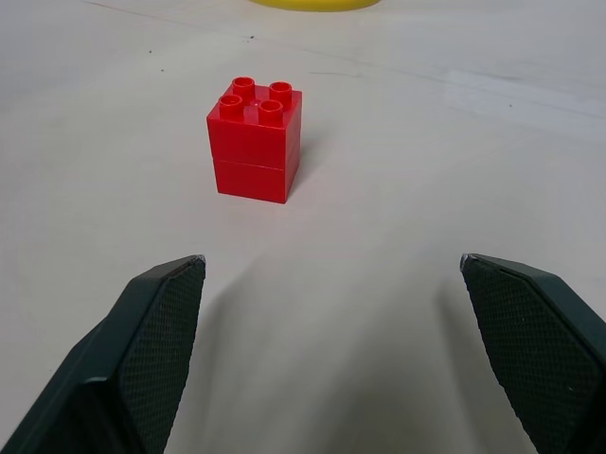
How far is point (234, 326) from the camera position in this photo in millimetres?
110

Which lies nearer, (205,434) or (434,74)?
(205,434)

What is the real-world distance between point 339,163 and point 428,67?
131mm

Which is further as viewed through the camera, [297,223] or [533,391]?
[297,223]

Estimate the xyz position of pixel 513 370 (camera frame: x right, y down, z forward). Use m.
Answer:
(0.045, 0.030, 0.078)

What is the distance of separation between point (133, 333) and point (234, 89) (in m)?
0.101

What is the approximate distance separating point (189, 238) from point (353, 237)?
5.9 cm

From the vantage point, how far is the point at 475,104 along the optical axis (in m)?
0.216

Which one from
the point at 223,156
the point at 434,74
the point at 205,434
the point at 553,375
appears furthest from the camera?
the point at 434,74

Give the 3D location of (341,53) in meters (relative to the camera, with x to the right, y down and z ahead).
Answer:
(0.030, -0.120, 0.259)

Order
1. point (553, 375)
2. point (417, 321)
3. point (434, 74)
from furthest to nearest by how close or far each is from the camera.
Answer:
point (434, 74), point (417, 321), point (553, 375)

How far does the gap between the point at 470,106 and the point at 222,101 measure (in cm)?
15.2

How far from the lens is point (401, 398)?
0.098 m

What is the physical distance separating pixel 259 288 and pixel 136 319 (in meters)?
0.057

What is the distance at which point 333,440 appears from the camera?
0.296 ft

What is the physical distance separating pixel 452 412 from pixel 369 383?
2.1 centimetres

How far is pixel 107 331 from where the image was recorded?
6.2 cm

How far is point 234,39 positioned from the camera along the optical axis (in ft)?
0.892

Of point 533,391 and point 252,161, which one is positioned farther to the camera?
point 252,161

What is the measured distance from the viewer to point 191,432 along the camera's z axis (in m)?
0.090

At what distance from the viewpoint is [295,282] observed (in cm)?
12.2

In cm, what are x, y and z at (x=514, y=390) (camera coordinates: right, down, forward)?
(4.5, 3.4, 7.7)

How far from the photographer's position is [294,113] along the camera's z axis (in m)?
0.136
